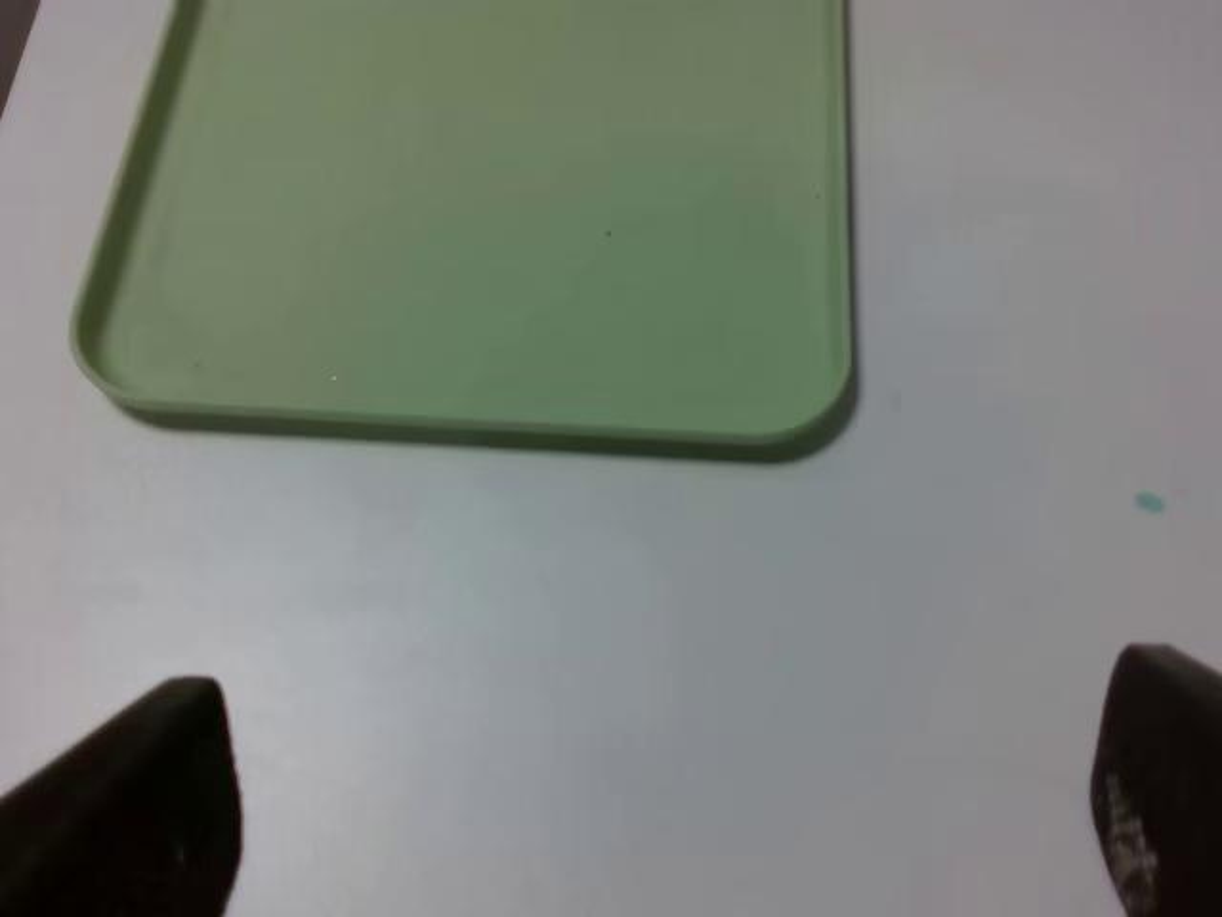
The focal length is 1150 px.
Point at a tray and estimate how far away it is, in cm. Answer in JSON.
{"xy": [472, 220], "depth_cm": 41.5}
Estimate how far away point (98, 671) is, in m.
0.35
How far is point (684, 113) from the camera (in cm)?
43.5
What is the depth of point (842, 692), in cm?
34.0
